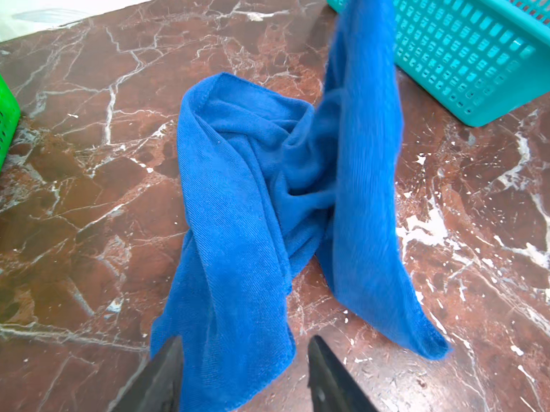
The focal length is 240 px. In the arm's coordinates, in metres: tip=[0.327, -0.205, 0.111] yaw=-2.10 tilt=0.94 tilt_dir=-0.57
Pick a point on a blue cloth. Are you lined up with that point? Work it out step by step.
Blue cloth: at (238, 222)
Where the gripper would land if lowered vertically: (237, 350)
Offset right in the image ≈ 0.000 m
Offset up in the image ≈ 0.080 m
Image right, in the arm's axes = (cos(yaw), sin(yaw)) = (cos(-2.10), sin(-2.10)) = (-0.505, -0.863)
Image up, in the arm's axes = (-sin(yaw), cos(yaw)) = (0.863, -0.505)
Move = offset right × image right + offset up × image up = 0.000 × (-0.505, -0.863) + 0.080 × (0.863, -0.505) = (0.069, -0.040) m
Goal = tip + move = (0.327, -0.205) + (0.069, -0.040) = (0.396, -0.245) m
Length of the move = √(0.069² + (-0.040)²) = 0.080 m
Lined up (within 0.02 m)? 0.080 ≥ 0.02, so no
